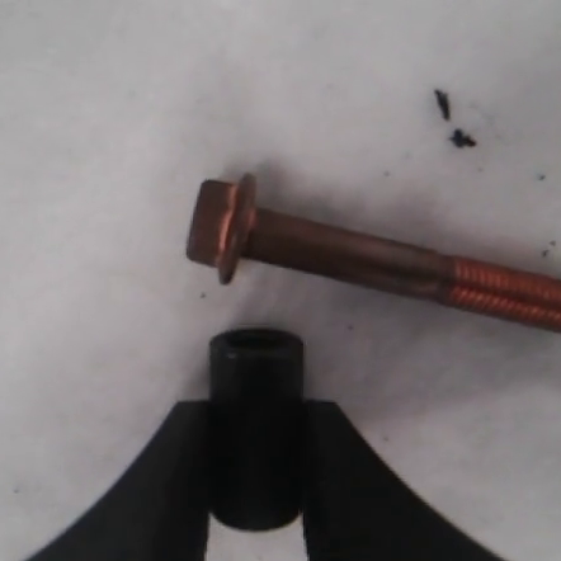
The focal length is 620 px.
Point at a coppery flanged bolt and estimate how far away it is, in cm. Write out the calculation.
Position in the image: (376, 260)
Opposite edges: (190, 222), (537, 273)
Size in the image = √((537 − 190)² + (273 − 222)²) = 351 px
Real size ≈ 6.4 cm
Distance = focal length × real size ÷ size in the image = 620 × 6.4 ÷ 351 = 11.3 cm
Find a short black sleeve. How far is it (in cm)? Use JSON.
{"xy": [251, 368], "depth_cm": 10.5}
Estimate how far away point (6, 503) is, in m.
0.135
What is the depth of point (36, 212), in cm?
12.4
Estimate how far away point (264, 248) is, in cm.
11.0
